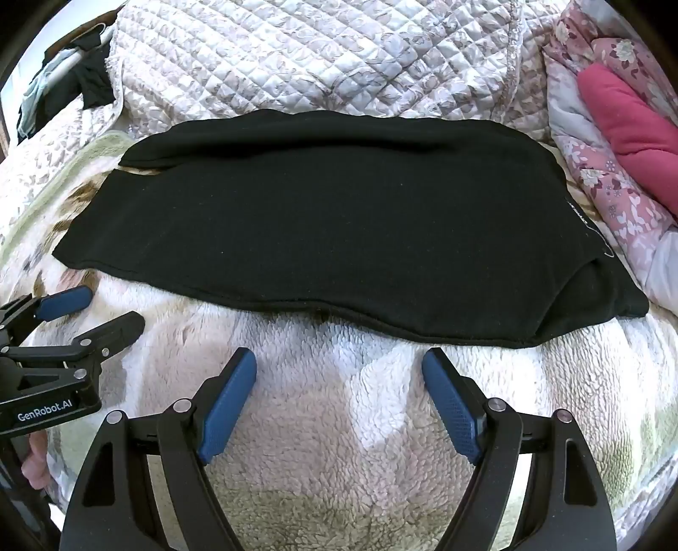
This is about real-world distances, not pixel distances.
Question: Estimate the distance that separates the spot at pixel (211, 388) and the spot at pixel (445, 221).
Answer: 15.2 cm

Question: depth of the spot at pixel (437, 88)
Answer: 30.0 cm

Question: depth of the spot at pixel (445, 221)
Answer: 15.0 cm

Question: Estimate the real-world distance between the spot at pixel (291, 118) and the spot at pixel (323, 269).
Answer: 25.1 cm

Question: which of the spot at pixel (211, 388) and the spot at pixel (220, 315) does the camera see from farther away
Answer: The spot at pixel (220, 315)

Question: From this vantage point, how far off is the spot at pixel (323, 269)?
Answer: 13.4 cm

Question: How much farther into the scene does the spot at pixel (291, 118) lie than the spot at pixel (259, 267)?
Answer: 13.4 cm

